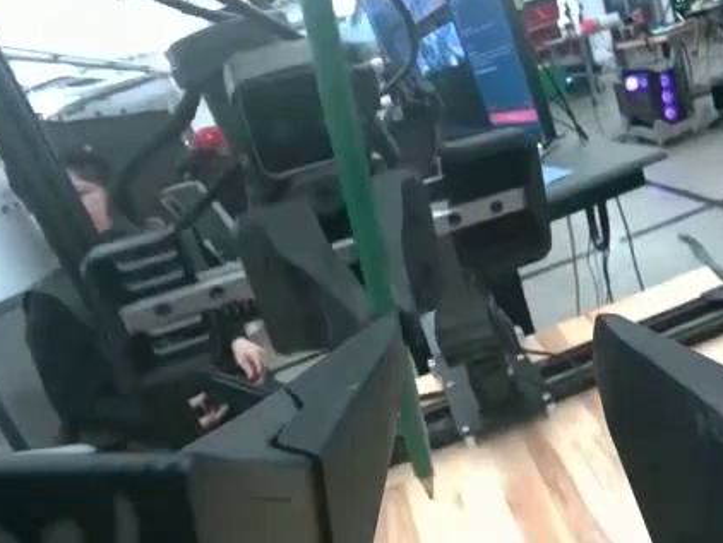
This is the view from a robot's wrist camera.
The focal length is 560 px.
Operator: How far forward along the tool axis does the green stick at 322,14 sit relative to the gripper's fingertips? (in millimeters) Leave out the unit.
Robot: 41
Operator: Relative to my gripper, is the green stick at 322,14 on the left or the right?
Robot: left
